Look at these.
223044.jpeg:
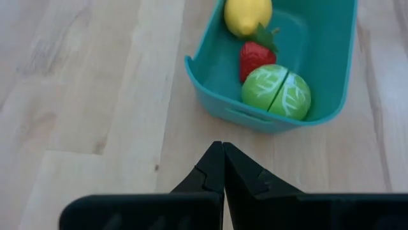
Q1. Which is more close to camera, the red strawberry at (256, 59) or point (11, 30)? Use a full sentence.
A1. Measured from the camera, the closer of the red strawberry at (256, 59) and point (11, 30) is the red strawberry at (256, 59).

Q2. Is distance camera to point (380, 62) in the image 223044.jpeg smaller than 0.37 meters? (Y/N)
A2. Y

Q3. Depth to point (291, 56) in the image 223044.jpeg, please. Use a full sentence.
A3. Looking through the camera, point (291, 56) in the image 223044.jpeg is about 0.199 meters away.

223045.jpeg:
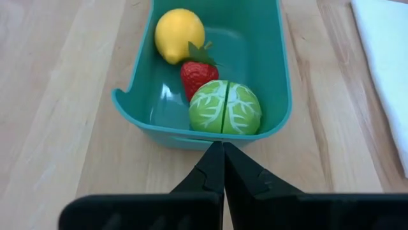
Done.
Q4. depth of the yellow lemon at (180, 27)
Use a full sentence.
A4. The yellow lemon at (180, 27) has a depth from the camera of 0.160 meters.

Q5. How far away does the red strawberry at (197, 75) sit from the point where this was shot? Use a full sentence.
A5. From the lens, the red strawberry at (197, 75) is about 0.158 meters away.

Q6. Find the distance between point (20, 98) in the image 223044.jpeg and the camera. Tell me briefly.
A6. The depth of point (20, 98) in the image 223044.jpeg is 0.175 meters.

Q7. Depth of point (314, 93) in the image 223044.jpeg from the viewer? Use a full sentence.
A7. From the lens, point (314, 93) in the image 223044.jpeg is about 0.159 meters away.

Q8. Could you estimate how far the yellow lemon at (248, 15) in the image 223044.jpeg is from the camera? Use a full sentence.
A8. The yellow lemon at (248, 15) in the image 223044.jpeg lies at roughly 0.171 meters from the camera.

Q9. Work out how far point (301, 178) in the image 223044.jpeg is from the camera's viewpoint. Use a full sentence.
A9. The estimated depth of point (301, 178) in the image 223044.jpeg from the camera is 0.165 meters.

